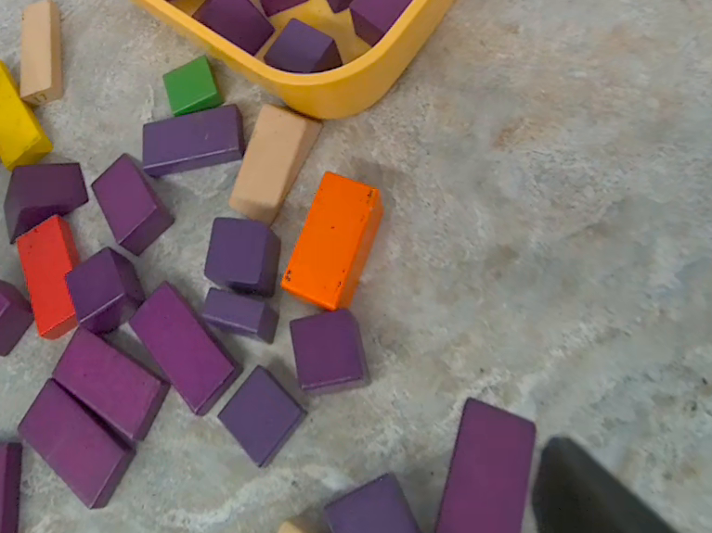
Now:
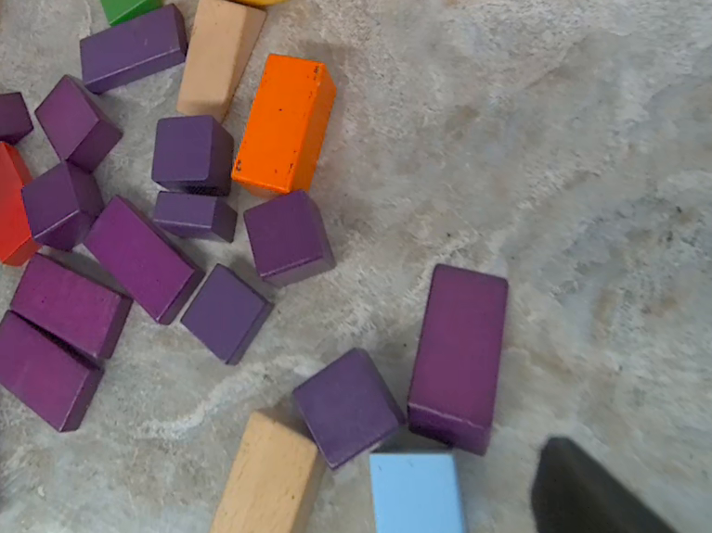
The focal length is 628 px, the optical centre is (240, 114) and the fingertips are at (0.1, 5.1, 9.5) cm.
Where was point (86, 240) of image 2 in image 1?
[132, 320]
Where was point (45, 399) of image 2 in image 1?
[77, 472]
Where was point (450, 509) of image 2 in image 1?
out of view
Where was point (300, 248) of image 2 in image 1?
[342, 368]
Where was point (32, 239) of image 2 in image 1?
[82, 312]
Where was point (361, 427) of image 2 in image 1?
out of view
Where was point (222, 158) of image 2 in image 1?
[270, 263]
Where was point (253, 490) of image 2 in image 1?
out of view
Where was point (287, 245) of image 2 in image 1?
[330, 363]
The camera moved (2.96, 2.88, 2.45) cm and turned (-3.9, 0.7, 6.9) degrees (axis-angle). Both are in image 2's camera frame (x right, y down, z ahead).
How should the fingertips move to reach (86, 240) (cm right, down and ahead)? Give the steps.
In image 1: (132, 320)
Lens distortion: small
With the camera's turn undone = (132, 320) rotated by (3.9, -0.7, -6.9) degrees = (149, 286)
Shift in x = 149 - 86 = 63 px
Pixels from centre = 149 - 240 = -91 px
Depth = (focal length * move right - pixels from centre * move ahead) / shift = (628 * 2.96 - (-91) * 2.45) / 63 = (1858.88 - (-222.95)) / 63 = 2081.83 / 63 = 33.0 cm
Right of the camera: about -8.1 cm
Down from the camera: about 6.2 cm
Offset = (right, down, depth) - fingertips = (-8.1, 6.2, 33.0) - (0.1, 5.1, 9.5) = (-8.2, 1.1, 23.5) cm
Between the fingers? no
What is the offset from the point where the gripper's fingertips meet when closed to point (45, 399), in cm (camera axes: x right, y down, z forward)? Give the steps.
In image 1: (77, 472)
Lens distortion: small
With the camera's turn undone = (77, 472) rotated by (3.9, -0.7, -6.9) degrees = (115, 435)
Shift in x = 115 - 45 = 70 px
Pixels from centre = 115 - 240 = -125 px
Depth = (focal length * move right - pixels from centre * move ahead) / shift = (628 * 2.96 - (-125) * 2.45) / 70 = (1858.88 - (-306.25)) / 70 = 2165.13 / 70 = 30.9 cm
Right of the camera: about -9.6 cm
Down from the camera: about 13.2 cm
Offset = (right, down, depth) - fingertips = (-9.6, 13.2, 30.9) - (0.1, 5.1, 9.5) = (-9.7, 8.1, 21.4) cm
Between the fingers? no
